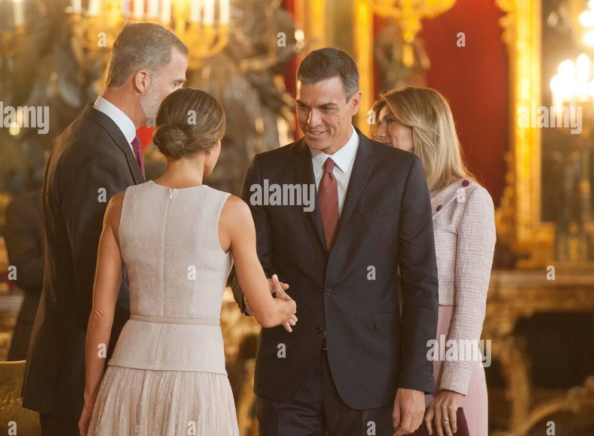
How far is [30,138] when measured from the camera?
41.7 feet

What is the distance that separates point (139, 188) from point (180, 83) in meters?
0.81

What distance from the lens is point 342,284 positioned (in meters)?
5.73

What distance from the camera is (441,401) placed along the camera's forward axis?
236 inches

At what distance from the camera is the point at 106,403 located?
5077mm

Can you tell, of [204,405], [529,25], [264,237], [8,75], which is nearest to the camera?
[204,405]

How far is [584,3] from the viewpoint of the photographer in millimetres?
15484

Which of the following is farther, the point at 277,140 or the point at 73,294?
the point at 277,140

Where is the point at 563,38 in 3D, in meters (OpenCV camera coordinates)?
(2.13, -1.43, 15.34)

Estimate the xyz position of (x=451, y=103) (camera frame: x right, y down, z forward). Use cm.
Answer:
(123, -91, 1530)

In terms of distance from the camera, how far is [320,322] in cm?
575

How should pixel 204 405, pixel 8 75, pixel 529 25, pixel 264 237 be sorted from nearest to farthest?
pixel 204 405
pixel 264 237
pixel 8 75
pixel 529 25

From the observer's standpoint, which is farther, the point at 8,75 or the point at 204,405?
the point at 8,75

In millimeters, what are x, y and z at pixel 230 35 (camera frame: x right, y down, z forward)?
(-483, -1315, 13852)

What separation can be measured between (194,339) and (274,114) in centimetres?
926

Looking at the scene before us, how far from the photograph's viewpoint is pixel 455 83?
50.5 ft

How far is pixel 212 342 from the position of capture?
5.09 metres

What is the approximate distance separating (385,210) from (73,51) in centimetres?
739

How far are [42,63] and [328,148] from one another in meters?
7.15

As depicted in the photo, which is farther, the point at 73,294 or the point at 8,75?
the point at 8,75

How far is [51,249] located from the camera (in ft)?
18.6

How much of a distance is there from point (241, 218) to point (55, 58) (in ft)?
26.1

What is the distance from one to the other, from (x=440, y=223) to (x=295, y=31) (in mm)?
8174
